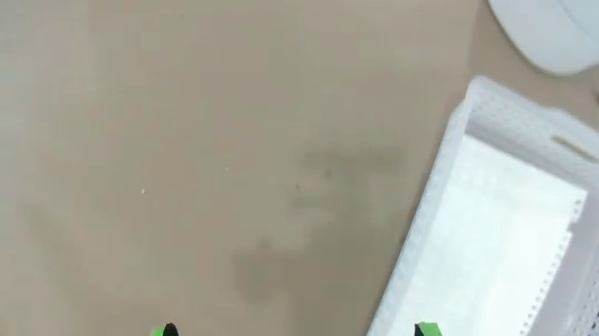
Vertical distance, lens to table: 33.3 centimetres.
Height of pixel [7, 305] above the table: 0.0 centimetres.
